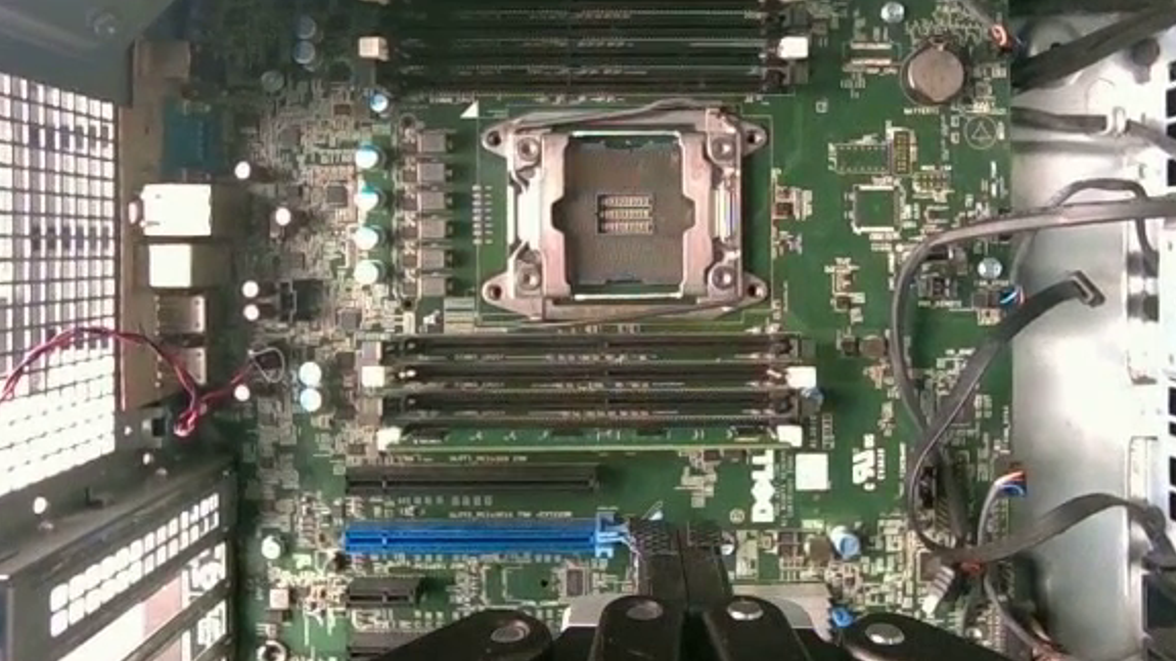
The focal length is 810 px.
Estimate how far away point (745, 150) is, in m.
0.30
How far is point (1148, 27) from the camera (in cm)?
31.0
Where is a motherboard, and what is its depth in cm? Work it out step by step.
Pixel: (569, 230)
Endpoints: (196, 342), (890, 294)
Size in the image = √((890 − 196)² + (342 − 294)²) = 696 px
Physical size ≈ 25.2 cm
Distance = focal length × physical size ÷ size in the image = 810 × 25.2 ÷ 696 = 29.3 cm
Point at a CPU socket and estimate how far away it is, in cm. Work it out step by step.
Pixel: (624, 195)
Endpoints: (508, 211), (739, 211)
Size in the image = 739 − 508 = 231 px
Physical size ≈ 8.4 cm
Distance = focal length × physical size ÷ size in the image = 810 × 8.4 ÷ 231 = 29.5 cm
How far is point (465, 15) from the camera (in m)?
0.30
